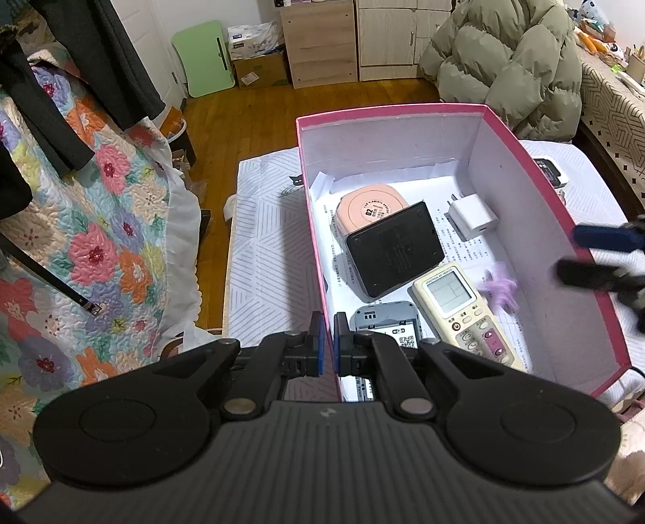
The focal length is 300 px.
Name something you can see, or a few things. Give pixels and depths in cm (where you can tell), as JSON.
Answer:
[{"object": "remote control", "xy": [463, 310], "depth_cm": 24.2}, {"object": "white charger", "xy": [472, 218], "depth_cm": 28.8}, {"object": "pink box", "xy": [596, 387]}, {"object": "purple star", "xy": [502, 288], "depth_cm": 25.6}]

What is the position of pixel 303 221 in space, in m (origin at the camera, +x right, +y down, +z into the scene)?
(-0.023, -0.029, 0.326)

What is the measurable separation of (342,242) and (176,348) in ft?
2.974

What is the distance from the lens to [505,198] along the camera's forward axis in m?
0.267

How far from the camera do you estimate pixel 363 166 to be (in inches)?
12.44

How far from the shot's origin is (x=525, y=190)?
9.04 inches

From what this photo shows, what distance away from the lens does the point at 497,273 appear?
0.895ft

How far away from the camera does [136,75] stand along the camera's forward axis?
540mm

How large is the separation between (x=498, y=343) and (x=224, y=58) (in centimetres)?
231.0

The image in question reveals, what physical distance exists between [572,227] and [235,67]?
215.9 cm

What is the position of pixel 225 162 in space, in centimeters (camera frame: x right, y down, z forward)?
(-52.6, -46.1, 149.6)

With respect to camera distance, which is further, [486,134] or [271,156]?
[271,156]

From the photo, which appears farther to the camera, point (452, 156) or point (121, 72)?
point (121, 72)

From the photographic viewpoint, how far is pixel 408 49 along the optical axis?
160.8cm

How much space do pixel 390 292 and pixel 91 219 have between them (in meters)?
0.706

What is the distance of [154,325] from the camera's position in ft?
2.755

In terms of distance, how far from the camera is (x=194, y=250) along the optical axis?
111.1 centimetres

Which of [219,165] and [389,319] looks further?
[219,165]
